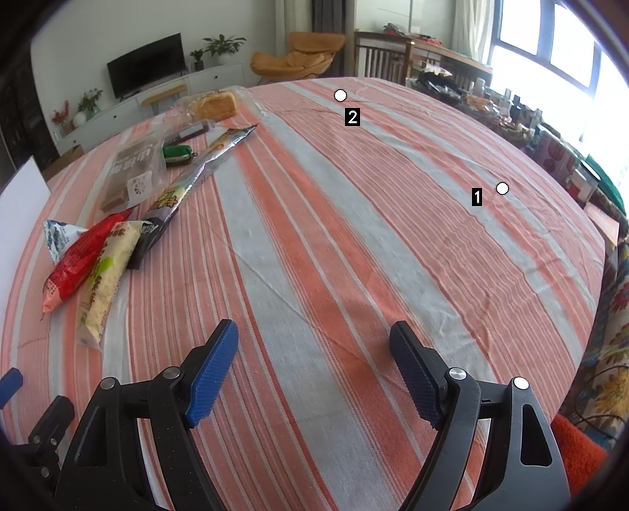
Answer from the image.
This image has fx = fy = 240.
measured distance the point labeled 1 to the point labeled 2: 0.337 metres
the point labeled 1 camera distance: 0.209 metres
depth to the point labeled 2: 0.386 metres
